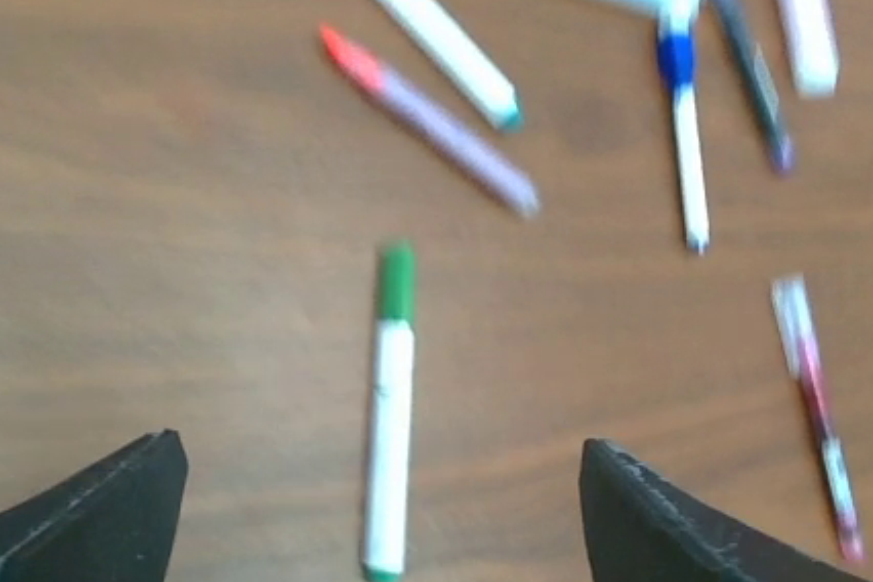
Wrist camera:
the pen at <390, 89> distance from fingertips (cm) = 19
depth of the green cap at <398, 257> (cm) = 30
